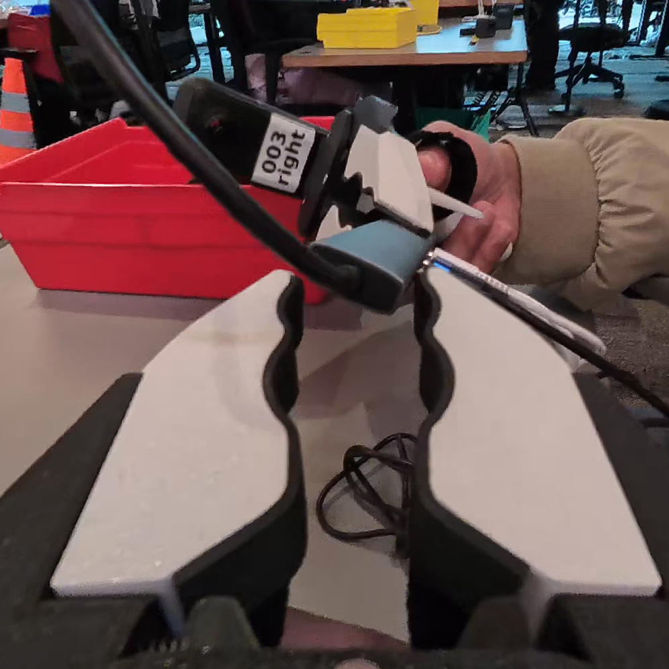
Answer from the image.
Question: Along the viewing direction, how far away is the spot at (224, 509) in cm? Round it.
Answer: Along the camera's viewing axis, the spot at (224, 509) is 7 centimetres out.

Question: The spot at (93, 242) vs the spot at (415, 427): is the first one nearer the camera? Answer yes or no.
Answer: no

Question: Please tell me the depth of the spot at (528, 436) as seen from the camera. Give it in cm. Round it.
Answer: The spot at (528, 436) lies at roughly 8 centimetres from the camera.

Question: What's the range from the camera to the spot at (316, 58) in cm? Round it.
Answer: In this image, the depth of the spot at (316, 58) is roughly 167 centimetres.

